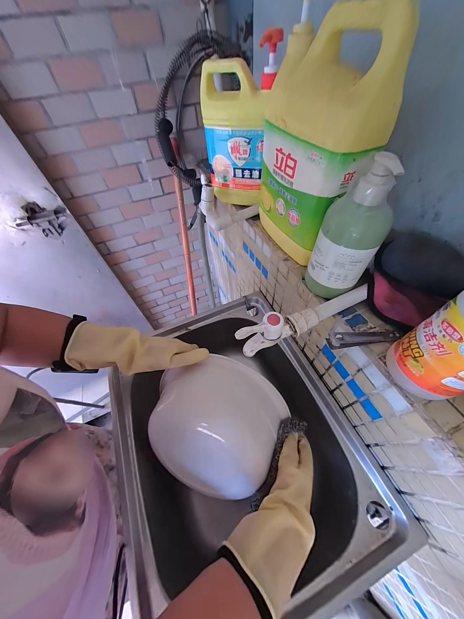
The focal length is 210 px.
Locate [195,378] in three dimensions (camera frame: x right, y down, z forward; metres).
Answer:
(-0.069, 0.128, 0.391)

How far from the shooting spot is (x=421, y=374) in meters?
0.216

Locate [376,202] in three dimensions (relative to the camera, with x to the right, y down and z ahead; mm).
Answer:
(154, -114, 224)

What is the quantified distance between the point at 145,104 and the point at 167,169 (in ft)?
0.460

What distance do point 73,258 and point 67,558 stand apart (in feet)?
2.459

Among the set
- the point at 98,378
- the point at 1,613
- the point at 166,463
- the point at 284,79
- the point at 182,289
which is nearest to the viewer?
the point at 1,613

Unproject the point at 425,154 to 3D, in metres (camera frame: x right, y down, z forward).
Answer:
(0.259, -0.207, 0.279)

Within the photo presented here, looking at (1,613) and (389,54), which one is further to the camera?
(389,54)

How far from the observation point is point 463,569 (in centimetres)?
25.8

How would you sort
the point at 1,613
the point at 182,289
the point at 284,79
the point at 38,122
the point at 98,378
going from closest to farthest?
1. the point at 1,613
2. the point at 284,79
3. the point at 38,122
4. the point at 182,289
5. the point at 98,378

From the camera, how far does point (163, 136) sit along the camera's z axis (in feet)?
1.746

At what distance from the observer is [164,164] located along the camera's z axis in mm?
609

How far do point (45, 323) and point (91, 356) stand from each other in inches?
3.23

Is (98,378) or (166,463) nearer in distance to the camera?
(166,463)

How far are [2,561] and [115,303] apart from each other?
31.63 inches

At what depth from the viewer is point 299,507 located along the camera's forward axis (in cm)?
29.3

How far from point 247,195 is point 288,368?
0.455 m

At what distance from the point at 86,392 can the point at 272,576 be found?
52.94 inches

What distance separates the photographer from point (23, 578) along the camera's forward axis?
0.437 ft

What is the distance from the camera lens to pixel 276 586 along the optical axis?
233 millimetres

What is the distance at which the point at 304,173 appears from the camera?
27.4cm

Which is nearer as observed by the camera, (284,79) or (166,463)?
(284,79)

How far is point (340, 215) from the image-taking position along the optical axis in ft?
0.822
